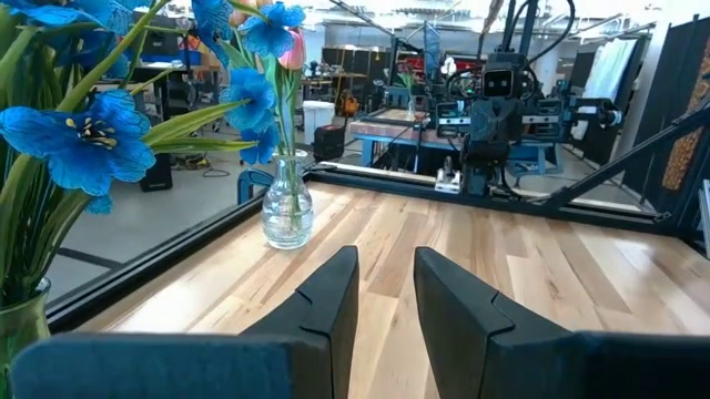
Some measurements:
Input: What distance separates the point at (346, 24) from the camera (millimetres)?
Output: 4577
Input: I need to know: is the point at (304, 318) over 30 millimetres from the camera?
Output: yes
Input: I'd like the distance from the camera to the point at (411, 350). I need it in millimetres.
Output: 335
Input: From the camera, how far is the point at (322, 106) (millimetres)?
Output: 4875
